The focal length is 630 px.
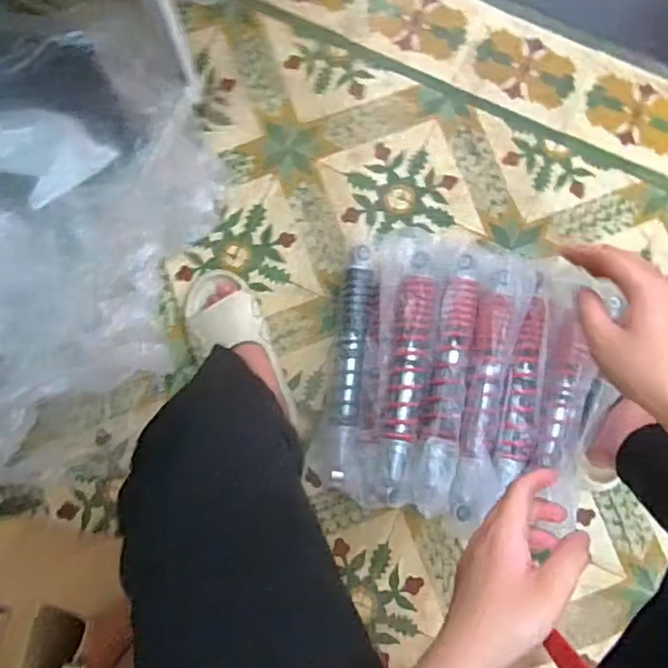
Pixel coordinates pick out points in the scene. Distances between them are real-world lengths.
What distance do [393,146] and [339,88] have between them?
134 millimetres

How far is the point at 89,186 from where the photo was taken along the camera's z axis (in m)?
0.828

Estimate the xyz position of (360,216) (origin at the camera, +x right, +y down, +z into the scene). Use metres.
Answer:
(0.043, -0.188, 1.011)

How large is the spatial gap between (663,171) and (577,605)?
0.704m

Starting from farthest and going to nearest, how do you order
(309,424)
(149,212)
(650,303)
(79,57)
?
(309,424) → (149,212) → (79,57) → (650,303)

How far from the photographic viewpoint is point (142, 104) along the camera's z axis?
0.788 metres

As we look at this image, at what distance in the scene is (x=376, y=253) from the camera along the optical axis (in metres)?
0.983

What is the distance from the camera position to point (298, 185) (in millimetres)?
1016

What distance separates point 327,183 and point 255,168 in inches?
4.72

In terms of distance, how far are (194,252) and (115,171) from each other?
20.4 cm

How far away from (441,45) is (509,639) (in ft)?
3.124

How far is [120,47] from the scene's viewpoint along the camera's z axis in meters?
0.759

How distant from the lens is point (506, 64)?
1.057m

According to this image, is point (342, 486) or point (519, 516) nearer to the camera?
point (519, 516)

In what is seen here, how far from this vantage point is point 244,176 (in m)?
1.016

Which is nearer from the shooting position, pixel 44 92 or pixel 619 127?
pixel 44 92

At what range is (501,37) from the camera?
106.3 cm

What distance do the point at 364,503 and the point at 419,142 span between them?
1.895 feet

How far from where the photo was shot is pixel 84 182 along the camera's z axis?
2.714 ft

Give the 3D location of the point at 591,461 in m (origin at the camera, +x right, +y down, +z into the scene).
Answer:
(0.379, 0.188, 0.940)

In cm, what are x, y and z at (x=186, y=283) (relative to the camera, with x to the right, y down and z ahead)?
(-23.2, -7.9, 99.2)

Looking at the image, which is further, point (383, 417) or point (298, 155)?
point (298, 155)

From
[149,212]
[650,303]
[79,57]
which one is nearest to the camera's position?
[650,303]
